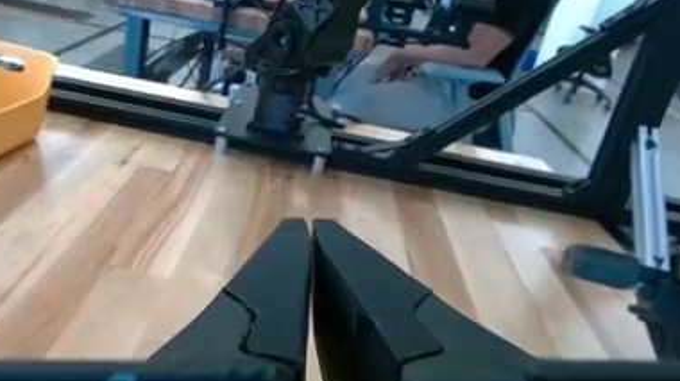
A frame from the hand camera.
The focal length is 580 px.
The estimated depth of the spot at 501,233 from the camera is 580mm.
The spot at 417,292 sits 78mm from the camera.
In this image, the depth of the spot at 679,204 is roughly 698mm.
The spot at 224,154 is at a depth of 604mm.
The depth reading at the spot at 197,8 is 1542mm.
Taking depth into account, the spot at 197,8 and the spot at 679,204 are 1254mm apart.
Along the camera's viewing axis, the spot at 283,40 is 586mm out.
